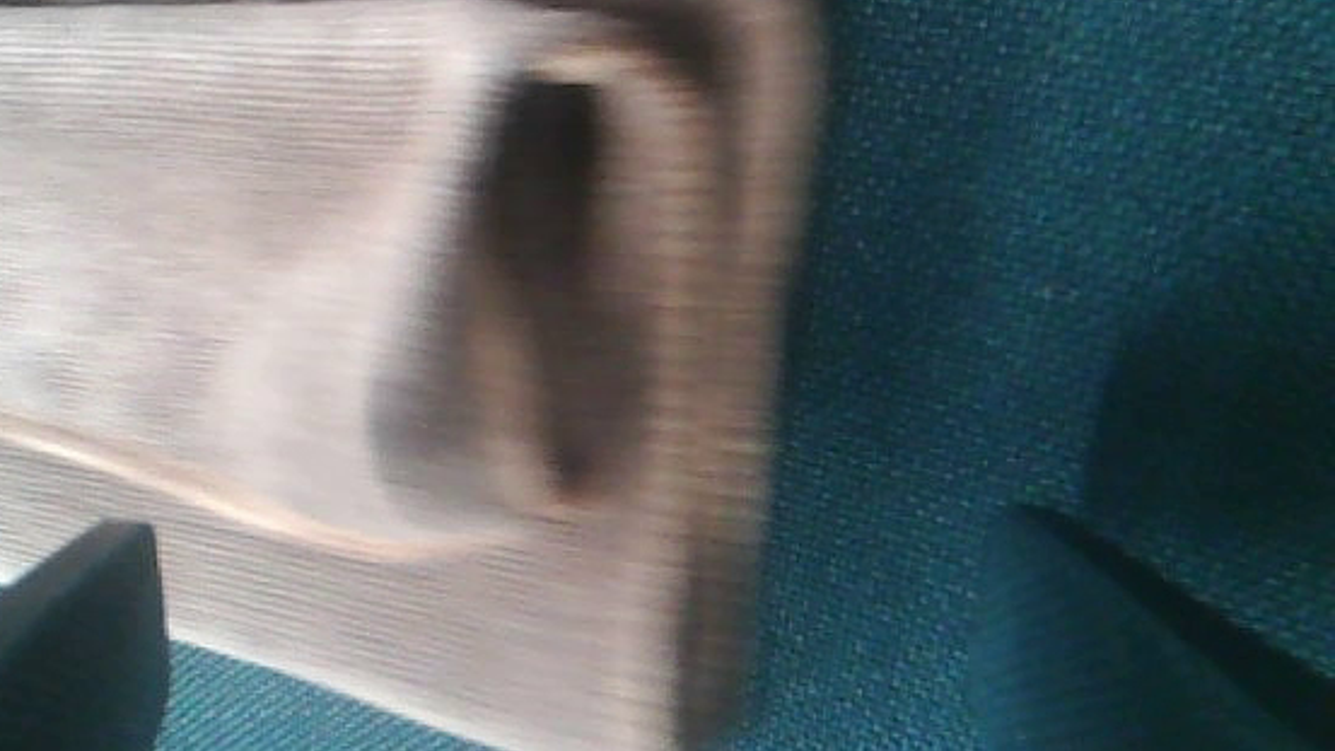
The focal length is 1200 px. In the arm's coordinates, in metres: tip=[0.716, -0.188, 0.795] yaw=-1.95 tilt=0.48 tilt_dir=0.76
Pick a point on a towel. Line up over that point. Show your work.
Towel: pixel (274, 235)
Where the gripper would land: (674, 498)
Error right in the picture ≈ -0.053 m
Error up in the picture ≈ 0.031 m
Picture right, in the arm's axes = (cos(yaw), sin(yaw)) = (cos(-1.95), sin(-1.95)) = (-0.370, -0.929)
Picture up, in the arm's axes = (-sin(yaw), cos(yaw)) = (0.929, -0.370)
Move = error right * picture right + error up * picture up = -0.053 * (-0.370, -0.929) + 0.031 * (0.929, -0.370) = (0.048, 0.038) m
Goal = tip + move = (0.716, -0.188) + (0.048, 0.038) = (0.764, -0.150) m
Length of the move = sqrt(0.048^2 + 0.038^2) = 0.061 m
Lined up already (within 0.02 m)? 0.061 >= 0.02, so no
